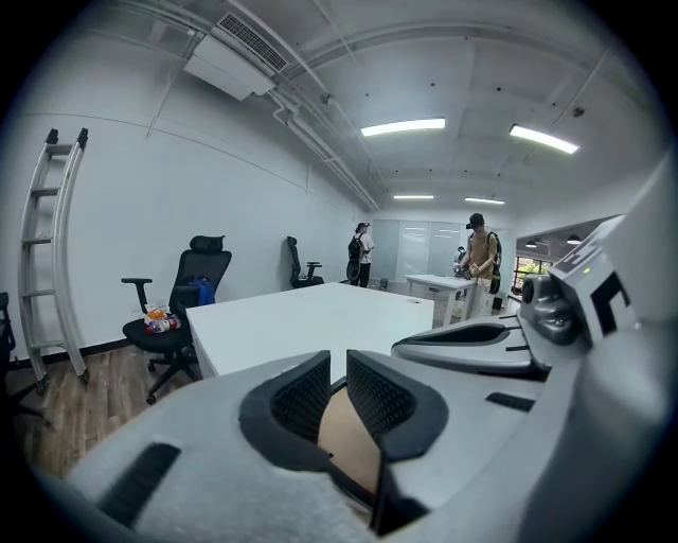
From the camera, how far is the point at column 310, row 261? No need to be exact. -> 344 cm.
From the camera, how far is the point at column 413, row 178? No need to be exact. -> 457 cm.
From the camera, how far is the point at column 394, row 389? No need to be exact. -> 7 cm.
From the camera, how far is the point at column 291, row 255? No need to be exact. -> 291 cm.
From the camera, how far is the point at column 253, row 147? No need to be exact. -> 185 cm.
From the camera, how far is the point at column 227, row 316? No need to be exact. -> 39 cm.
